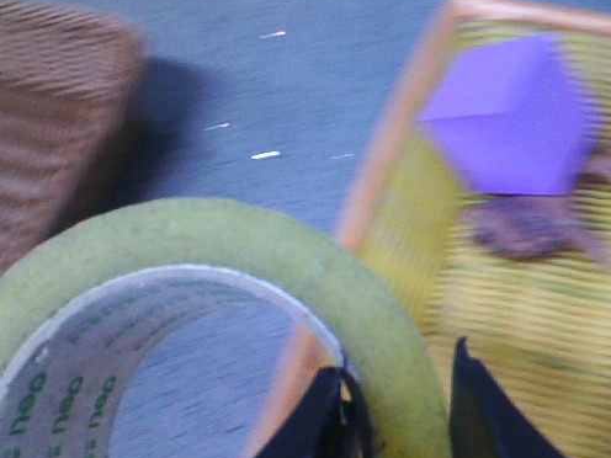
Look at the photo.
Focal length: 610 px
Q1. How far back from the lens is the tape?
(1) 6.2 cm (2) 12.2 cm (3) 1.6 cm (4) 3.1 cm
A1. 2

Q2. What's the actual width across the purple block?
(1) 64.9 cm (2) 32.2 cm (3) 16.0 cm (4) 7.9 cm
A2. 4

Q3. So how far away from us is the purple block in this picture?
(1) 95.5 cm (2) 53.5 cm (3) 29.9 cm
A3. 3

